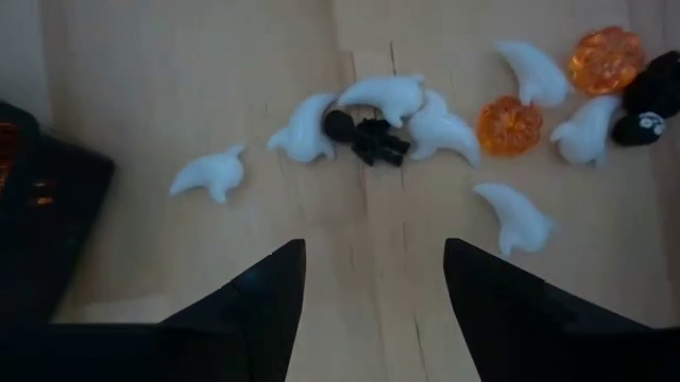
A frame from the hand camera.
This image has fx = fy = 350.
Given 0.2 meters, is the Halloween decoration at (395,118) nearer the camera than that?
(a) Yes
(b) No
(a) Yes
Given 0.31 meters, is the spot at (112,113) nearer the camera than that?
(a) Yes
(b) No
(a) Yes
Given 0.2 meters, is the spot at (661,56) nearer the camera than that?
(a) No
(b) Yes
(b) Yes
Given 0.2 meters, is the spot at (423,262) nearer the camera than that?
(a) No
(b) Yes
(b) Yes
